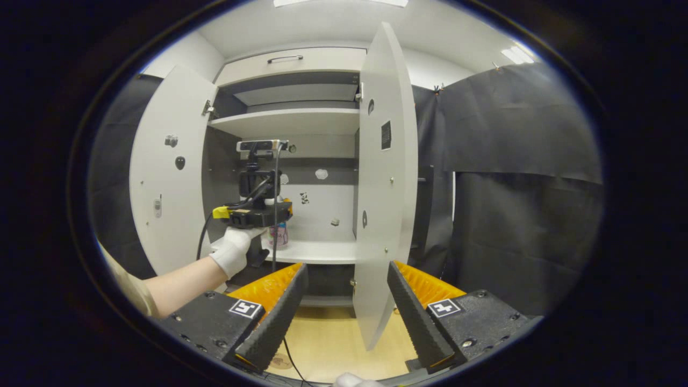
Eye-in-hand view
Operator: Give the depth of pixel (228,122) relative to the camera.
Robot: 16.2 inches
Operator: In terms of distance to the camera, which is greater: pixel (297,255) or pixel (272,308)?
Robot: pixel (297,255)
Operator: depth from camera for pixel (436,217)
Robot: 41.4 inches
Operator: How far does the camera sit from pixel (400,154)?
Robot: 7.1 inches
